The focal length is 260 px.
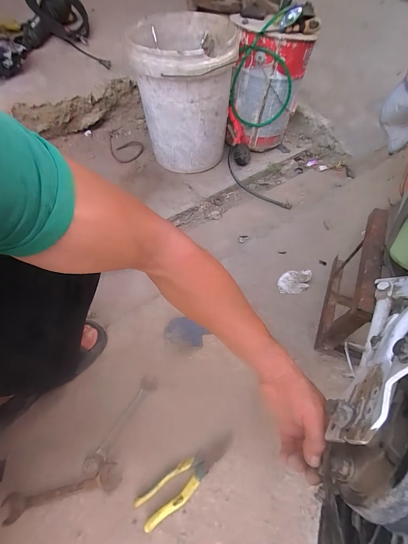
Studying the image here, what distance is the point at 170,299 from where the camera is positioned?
0.346 m

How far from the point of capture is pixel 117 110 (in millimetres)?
1093

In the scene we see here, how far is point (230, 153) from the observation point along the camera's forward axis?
0.940 meters

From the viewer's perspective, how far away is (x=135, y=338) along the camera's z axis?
24.00 inches

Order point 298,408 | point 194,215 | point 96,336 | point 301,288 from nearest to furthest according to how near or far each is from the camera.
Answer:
point 298,408, point 96,336, point 301,288, point 194,215

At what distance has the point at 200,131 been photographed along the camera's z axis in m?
0.815

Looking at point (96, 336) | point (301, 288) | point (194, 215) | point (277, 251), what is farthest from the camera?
point (194, 215)

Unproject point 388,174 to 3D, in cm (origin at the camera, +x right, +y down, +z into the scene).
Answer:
(69.8, -36.8, 96.4)

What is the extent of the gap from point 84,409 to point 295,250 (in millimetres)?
668

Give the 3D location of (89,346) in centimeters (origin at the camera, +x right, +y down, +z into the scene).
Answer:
(-25.5, 16.7, 57.1)

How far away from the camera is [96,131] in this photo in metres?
1.068

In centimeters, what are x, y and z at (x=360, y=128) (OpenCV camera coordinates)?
(65.8, -60.3, 107.6)

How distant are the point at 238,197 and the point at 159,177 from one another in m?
0.307

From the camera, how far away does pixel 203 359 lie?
0.589m

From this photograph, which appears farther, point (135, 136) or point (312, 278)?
point (135, 136)

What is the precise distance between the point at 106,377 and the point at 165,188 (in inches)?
26.32

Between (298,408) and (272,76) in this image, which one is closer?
(298,408)

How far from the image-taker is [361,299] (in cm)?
43.0

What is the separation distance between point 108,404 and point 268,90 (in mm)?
1011

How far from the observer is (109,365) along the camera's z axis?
1.892 ft

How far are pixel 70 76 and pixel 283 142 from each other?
2.912ft

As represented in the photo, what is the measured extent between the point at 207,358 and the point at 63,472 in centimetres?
33.6
